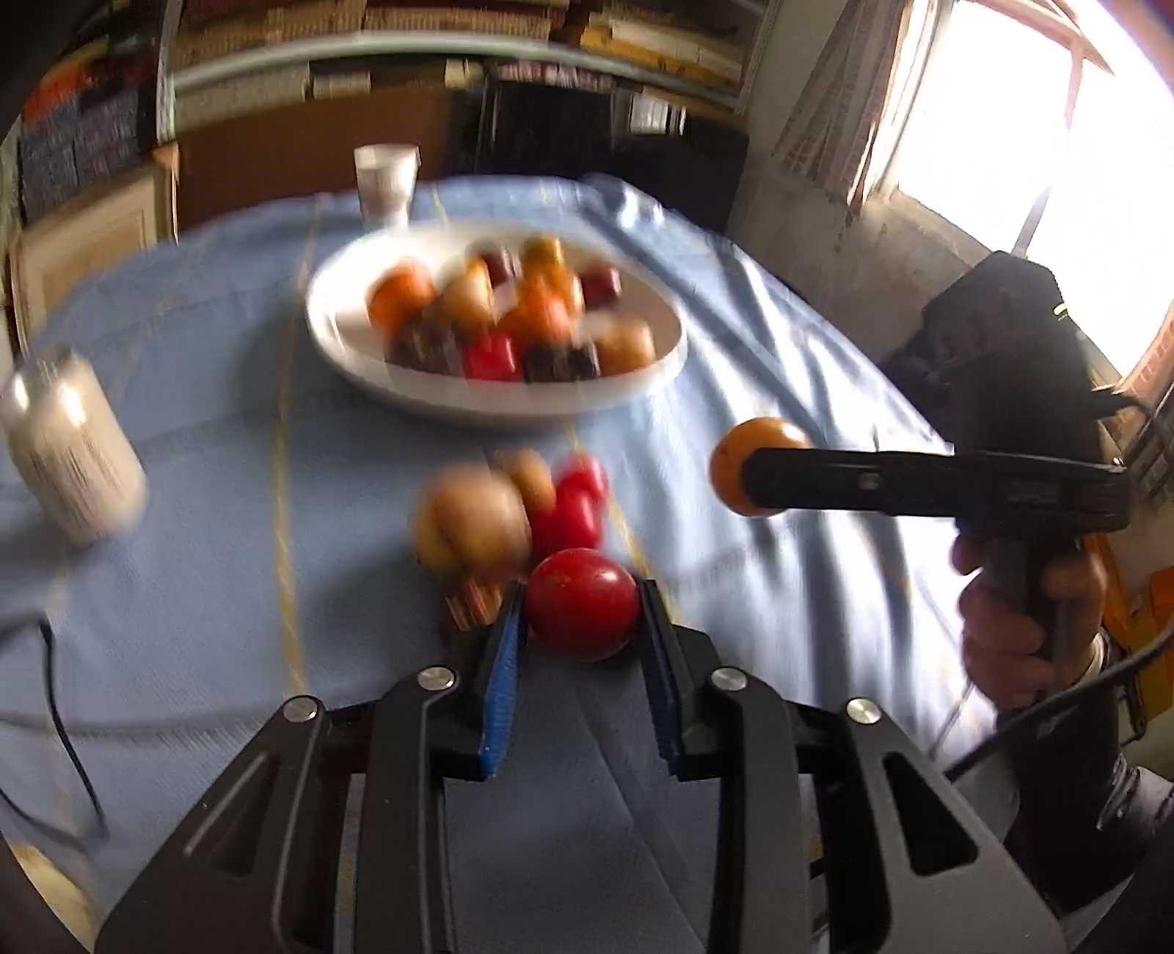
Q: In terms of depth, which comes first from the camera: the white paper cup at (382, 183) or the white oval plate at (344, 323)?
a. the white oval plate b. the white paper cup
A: a
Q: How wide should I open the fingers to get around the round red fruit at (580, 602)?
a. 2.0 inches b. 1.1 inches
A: b
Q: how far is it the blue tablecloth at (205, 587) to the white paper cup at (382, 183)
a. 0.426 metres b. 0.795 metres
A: a
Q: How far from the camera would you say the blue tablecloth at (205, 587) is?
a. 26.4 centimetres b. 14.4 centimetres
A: b
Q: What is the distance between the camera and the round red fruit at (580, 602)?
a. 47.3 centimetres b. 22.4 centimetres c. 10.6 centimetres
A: c
